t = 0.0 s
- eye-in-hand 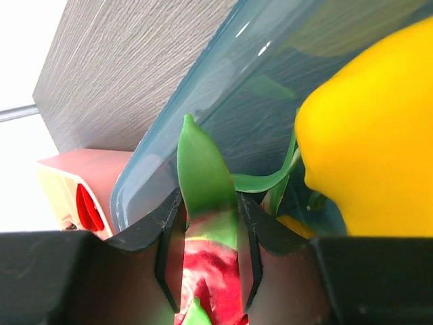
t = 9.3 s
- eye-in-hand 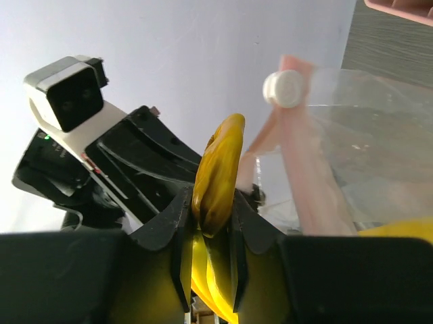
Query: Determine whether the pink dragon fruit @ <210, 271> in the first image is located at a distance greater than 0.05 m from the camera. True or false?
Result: True.
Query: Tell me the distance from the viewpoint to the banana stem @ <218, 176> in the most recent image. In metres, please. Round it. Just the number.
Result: 0.10
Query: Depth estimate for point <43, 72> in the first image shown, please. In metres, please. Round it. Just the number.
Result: 0.46
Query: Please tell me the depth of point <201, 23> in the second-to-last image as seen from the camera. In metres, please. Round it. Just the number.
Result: 0.17
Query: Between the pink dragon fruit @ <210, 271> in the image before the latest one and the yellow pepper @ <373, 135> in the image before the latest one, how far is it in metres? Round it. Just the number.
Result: 0.09
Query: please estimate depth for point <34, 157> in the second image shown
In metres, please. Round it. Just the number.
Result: 0.24
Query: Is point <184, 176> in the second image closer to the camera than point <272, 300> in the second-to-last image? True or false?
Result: False.
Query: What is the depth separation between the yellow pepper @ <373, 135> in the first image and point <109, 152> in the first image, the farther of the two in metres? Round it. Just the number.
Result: 0.28
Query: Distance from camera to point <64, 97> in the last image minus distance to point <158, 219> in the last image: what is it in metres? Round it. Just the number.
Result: 0.09
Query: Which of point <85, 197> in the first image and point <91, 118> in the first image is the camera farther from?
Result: point <91, 118> in the first image
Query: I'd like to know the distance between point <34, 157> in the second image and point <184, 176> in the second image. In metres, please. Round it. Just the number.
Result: 0.15
